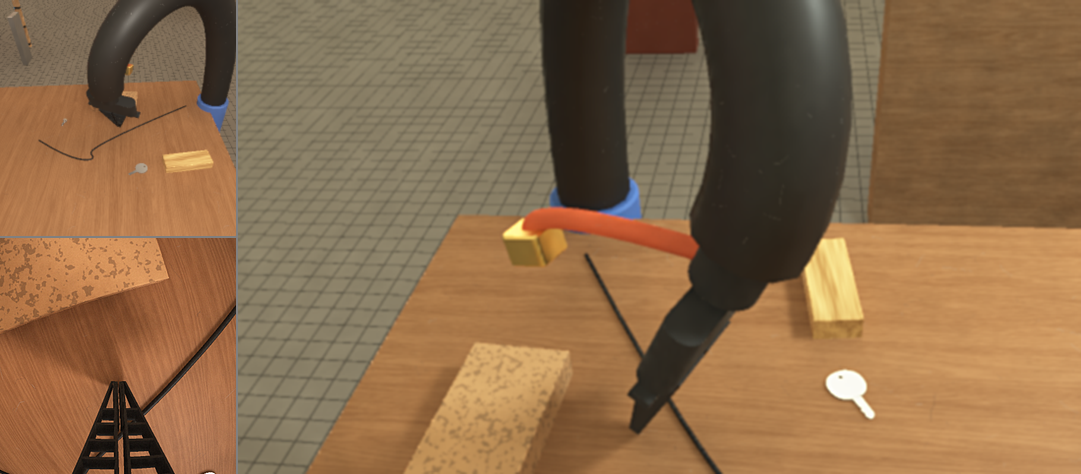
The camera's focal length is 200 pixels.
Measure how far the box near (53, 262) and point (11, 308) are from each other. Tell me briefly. Approximately 3.9 centimeters.
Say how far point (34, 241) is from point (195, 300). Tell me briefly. ~11.4 centimeters
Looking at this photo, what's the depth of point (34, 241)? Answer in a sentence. The camera is 9.6 centimeters from point (34, 241).
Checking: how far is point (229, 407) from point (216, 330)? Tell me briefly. Close to 7.3 centimeters.
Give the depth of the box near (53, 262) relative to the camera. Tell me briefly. Around 10.0 centimeters.
